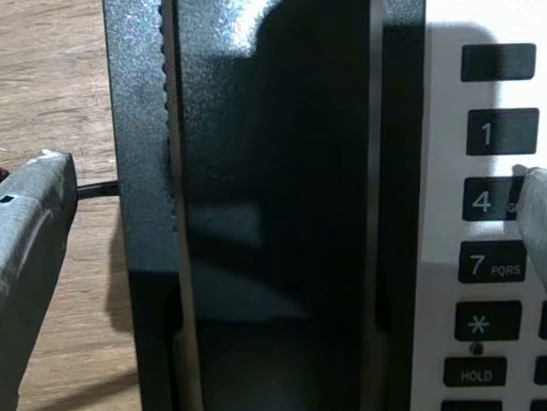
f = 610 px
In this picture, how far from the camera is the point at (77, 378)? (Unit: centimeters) Maybe 19.4 centimeters.
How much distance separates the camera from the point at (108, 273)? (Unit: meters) Around 0.188 meters.
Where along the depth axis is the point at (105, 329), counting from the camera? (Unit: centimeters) I'd say 19.2 centimeters.
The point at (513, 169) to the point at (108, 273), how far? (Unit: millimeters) It's about 119 millimeters.
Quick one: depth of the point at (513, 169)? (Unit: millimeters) That's 149 millimeters.
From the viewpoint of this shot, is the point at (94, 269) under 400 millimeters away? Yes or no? yes
